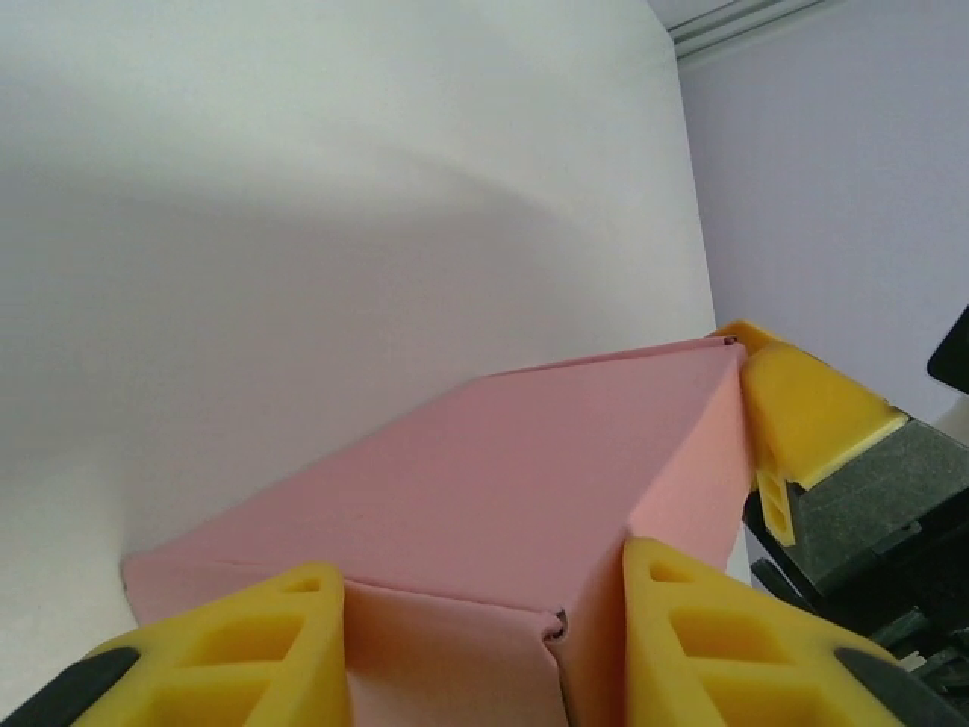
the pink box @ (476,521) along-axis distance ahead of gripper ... 1.2 centimeters
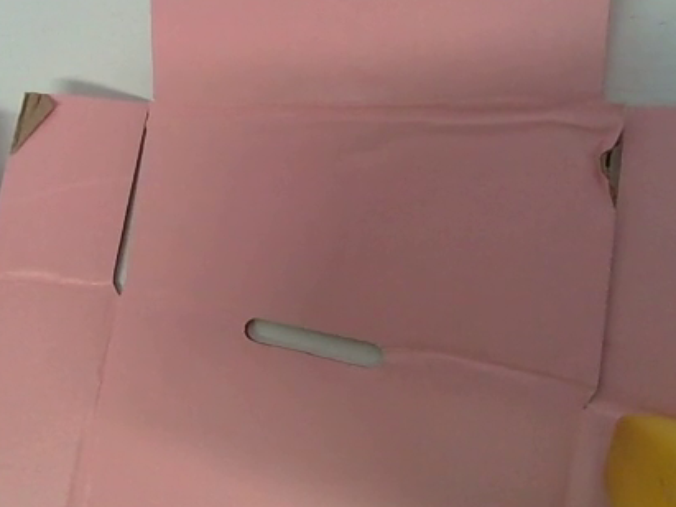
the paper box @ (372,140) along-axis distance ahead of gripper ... 4.6 centimeters
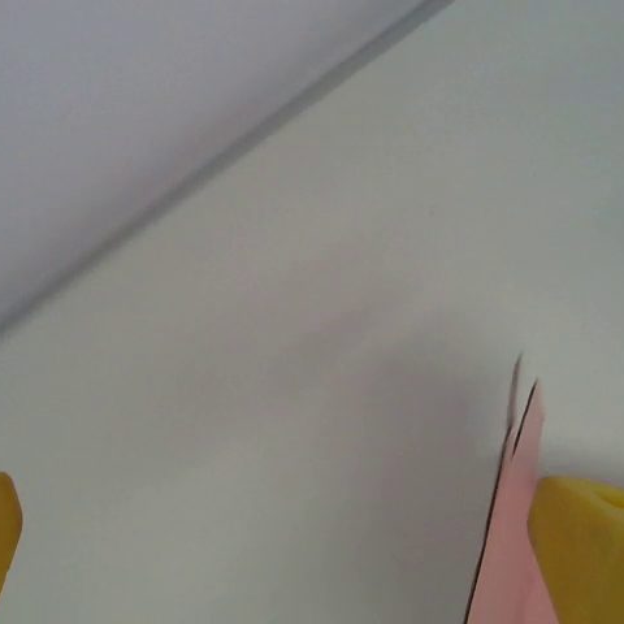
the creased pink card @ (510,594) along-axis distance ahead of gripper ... 11.9 centimeters
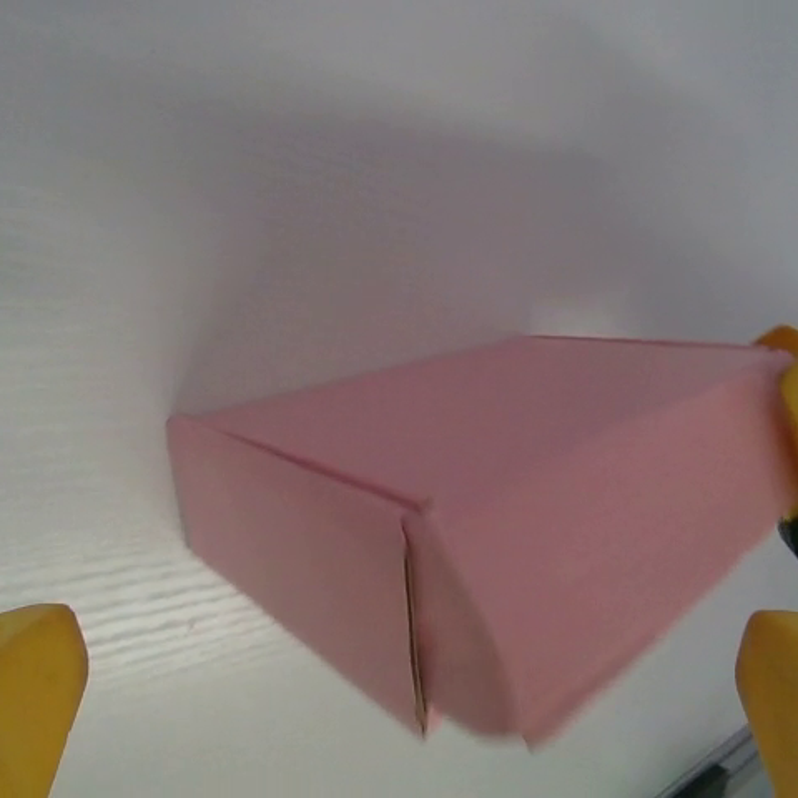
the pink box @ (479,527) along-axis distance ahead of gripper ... 1.4 centimeters
